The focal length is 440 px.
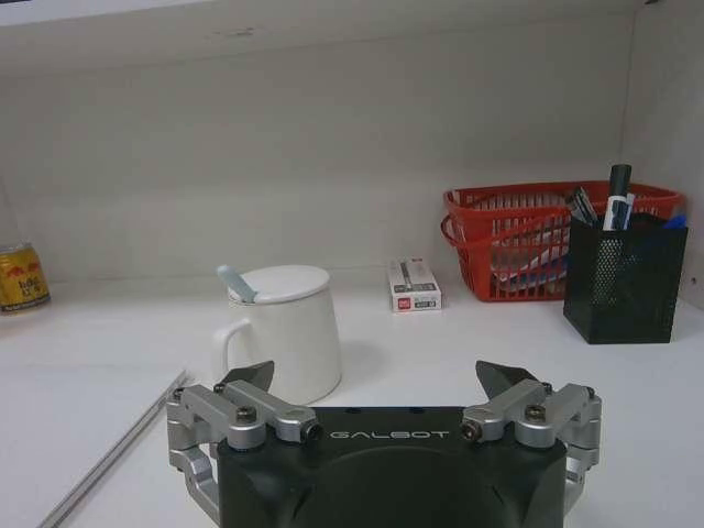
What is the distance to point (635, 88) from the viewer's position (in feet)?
1.83

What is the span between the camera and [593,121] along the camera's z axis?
592 mm

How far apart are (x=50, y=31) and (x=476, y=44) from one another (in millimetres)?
493

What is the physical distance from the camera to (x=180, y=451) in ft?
0.54

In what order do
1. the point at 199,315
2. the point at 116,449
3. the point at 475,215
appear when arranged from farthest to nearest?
1. the point at 199,315
2. the point at 475,215
3. the point at 116,449

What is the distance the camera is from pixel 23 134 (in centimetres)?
67.6

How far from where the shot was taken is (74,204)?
2.312 ft

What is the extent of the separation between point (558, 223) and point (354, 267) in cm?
31.8

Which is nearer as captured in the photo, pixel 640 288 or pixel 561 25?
pixel 640 288

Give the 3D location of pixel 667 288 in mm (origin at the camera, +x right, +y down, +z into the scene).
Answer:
(278, 17, 383)

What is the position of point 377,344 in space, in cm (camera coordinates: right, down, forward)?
(2.4, 7.6, 44.2)

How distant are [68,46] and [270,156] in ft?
0.88

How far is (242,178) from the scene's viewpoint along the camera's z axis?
26.14 inches

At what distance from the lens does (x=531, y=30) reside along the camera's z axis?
0.56 meters

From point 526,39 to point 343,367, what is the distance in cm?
49.0

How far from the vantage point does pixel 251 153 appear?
0.65 m

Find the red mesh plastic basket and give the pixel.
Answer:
(517, 248)
